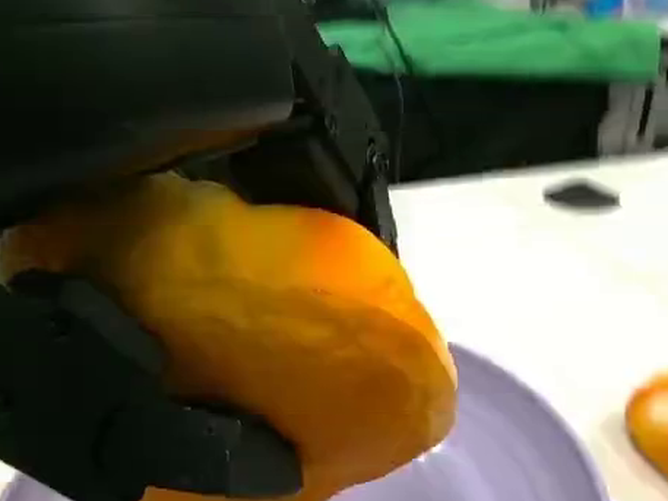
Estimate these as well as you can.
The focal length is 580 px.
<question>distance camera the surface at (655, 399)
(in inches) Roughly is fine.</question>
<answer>9 inches.</answer>
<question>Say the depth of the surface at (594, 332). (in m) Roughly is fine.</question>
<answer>0.32 meters.</answer>
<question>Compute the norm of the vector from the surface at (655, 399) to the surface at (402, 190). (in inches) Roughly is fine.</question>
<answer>13 inches.</answer>
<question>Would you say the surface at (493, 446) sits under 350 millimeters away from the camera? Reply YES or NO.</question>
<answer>YES.</answer>
